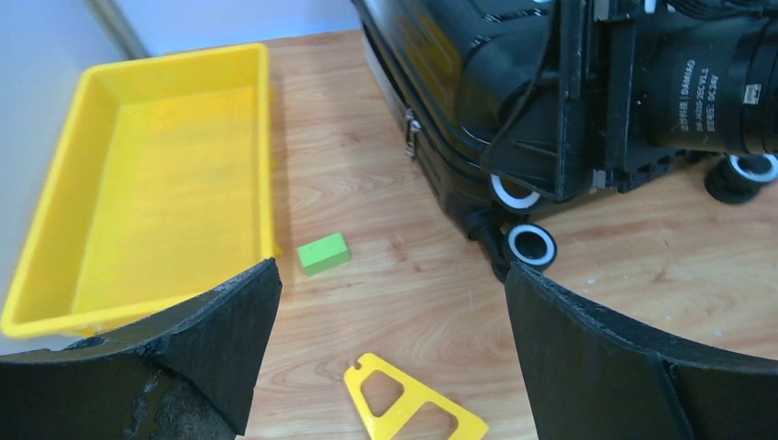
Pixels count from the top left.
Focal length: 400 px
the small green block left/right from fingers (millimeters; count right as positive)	-74
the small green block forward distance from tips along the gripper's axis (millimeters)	158
